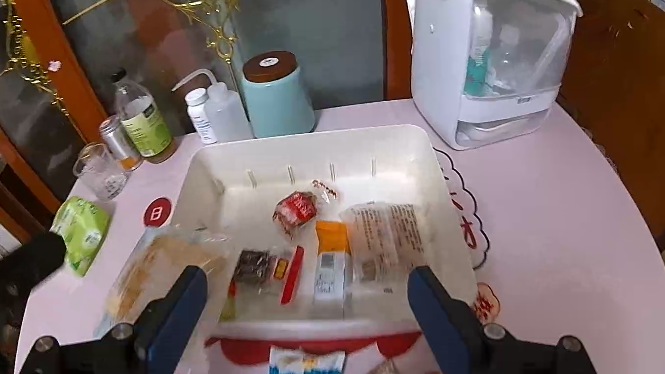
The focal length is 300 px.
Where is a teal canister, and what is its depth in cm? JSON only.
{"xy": [274, 87], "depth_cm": 43.1}
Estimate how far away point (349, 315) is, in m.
0.30
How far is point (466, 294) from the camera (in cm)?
23.0
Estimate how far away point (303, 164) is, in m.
0.42
